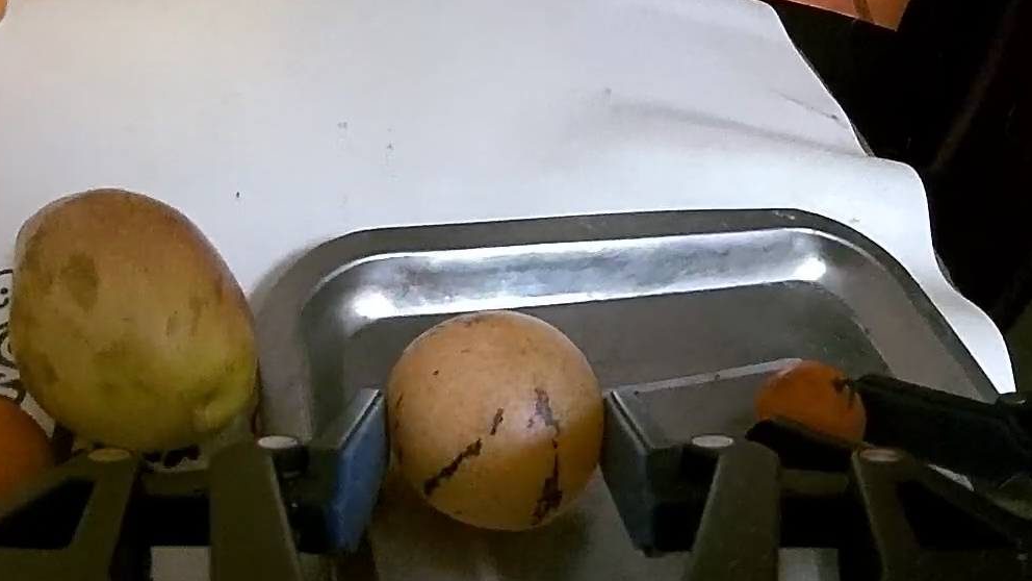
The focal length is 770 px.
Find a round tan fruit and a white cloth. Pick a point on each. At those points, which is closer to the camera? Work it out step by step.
Round tan fruit: at (495, 403), depth ≈ 14.1 cm
White cloth: at (385, 65), depth ≈ 31.3 cm
Compare the depths: 14.1 < 31.3
Answer: round tan fruit
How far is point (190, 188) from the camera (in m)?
0.229
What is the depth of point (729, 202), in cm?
28.2
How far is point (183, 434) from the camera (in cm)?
14.0
